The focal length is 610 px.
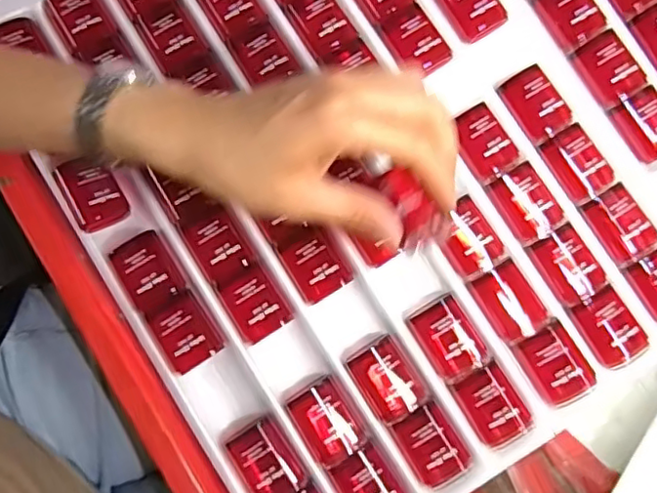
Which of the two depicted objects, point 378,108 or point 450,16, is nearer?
point 378,108

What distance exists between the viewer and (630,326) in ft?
1.171

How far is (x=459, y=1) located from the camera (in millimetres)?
370

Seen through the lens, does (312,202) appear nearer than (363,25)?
Yes

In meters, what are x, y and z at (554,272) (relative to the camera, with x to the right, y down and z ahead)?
(0.132, 0.014, 0.365)

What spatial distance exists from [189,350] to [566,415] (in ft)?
0.712

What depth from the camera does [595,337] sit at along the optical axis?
0.362 meters

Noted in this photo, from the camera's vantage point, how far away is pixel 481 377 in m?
0.352

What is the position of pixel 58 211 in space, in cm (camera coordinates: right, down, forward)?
(-16.5, -2.2, 37.1)

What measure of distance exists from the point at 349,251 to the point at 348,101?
127 mm

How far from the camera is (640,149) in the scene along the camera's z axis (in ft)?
1.232

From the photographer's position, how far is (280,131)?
0.254 meters

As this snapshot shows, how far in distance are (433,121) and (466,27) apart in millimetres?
134

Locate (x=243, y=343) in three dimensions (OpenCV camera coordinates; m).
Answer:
(-0.049, 0.055, 0.360)

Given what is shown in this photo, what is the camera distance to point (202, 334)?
349mm

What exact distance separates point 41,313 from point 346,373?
230 mm

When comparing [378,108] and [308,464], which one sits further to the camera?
[308,464]

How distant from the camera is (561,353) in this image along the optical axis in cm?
35.3

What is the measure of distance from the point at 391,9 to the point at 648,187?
0.191 metres

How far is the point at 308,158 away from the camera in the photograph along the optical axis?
0.258m

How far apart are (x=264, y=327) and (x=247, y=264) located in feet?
0.124
